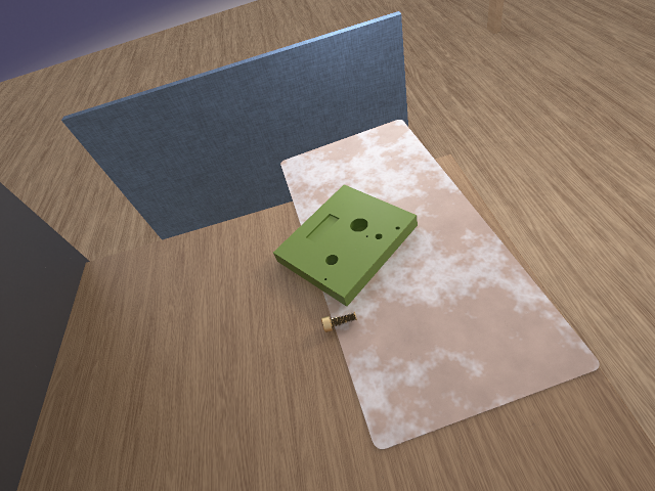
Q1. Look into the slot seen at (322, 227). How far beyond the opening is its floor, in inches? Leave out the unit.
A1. 0.2

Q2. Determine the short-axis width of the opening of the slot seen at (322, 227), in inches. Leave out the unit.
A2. 1.0

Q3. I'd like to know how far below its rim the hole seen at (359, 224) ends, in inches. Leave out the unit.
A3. 1.1

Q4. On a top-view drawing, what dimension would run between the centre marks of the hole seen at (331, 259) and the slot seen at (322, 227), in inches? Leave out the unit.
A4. 3.3

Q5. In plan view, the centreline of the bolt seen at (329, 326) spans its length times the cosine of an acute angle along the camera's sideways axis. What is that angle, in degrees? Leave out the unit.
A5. 11

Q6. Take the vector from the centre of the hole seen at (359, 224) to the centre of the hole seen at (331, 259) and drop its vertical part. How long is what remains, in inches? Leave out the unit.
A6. 3.6

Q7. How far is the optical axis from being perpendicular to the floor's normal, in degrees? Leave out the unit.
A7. 49

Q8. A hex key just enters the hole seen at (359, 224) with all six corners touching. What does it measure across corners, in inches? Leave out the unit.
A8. 1.4

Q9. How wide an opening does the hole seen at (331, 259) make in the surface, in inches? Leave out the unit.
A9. 0.9

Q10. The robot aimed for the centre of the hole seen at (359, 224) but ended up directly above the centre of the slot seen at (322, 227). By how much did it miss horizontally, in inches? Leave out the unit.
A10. 2.8

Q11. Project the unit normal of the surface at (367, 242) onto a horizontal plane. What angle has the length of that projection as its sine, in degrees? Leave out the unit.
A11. 1

